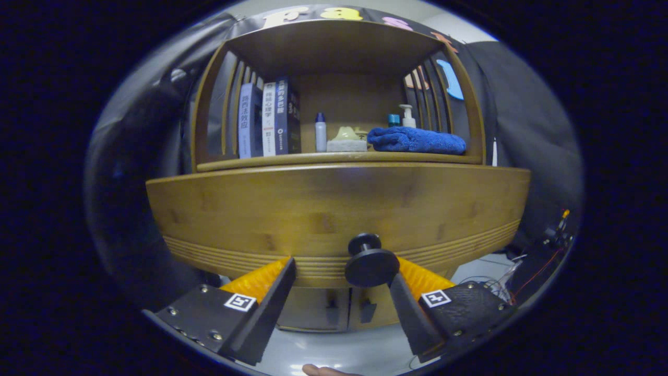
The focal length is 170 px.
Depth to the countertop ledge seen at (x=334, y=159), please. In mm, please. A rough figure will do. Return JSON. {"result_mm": 225}
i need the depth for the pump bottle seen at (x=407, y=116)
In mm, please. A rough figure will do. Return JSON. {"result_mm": 461}
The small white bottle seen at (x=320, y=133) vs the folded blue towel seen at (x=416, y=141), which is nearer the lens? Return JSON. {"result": "folded blue towel"}
